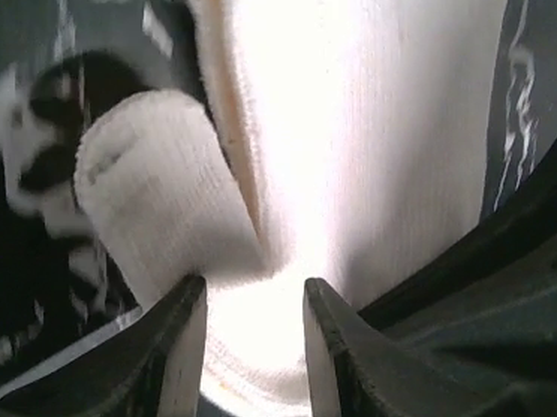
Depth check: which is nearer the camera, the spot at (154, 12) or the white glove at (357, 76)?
the spot at (154, 12)
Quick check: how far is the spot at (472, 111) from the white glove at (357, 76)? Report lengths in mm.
65 mm
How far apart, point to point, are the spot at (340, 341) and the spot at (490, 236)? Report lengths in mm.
92 mm
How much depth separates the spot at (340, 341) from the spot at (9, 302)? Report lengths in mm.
25 mm
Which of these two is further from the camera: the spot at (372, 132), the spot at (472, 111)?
the spot at (472, 111)
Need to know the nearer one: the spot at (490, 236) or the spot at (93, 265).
the spot at (93, 265)
